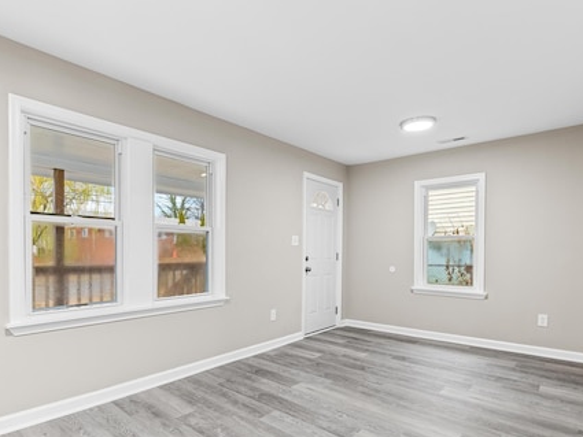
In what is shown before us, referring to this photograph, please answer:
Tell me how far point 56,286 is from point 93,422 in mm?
1009

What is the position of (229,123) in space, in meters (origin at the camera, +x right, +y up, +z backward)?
(-0.68, 1.01, -3.96)

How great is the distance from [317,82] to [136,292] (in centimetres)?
233

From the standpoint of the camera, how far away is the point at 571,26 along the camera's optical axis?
2.33 metres

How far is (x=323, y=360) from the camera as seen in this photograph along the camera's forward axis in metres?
3.80

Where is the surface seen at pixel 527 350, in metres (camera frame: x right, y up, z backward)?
(2.72, -1.53, -4.16)

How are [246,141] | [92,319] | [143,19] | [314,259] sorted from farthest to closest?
[314,259] > [246,141] > [92,319] > [143,19]

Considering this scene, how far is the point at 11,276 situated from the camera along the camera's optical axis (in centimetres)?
229

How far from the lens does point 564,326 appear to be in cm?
400

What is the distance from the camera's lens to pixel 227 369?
3.48 meters

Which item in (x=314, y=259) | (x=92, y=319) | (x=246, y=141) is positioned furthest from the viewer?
(x=314, y=259)

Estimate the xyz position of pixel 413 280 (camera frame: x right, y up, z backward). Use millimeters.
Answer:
(1686, -873, -5015)

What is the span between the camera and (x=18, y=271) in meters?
2.32

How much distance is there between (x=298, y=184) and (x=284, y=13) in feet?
9.01

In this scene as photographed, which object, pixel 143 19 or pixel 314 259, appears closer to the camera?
pixel 143 19

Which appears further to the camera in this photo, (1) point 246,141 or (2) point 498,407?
(1) point 246,141

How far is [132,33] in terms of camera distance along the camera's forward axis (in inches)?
93.7

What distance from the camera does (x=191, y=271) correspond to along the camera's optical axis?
3.58 meters

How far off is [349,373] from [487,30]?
9.64ft

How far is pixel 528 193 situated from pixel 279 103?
3.11 metres

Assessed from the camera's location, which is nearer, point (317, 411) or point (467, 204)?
point (317, 411)

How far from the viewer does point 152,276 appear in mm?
3139

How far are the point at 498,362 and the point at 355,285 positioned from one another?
220 centimetres
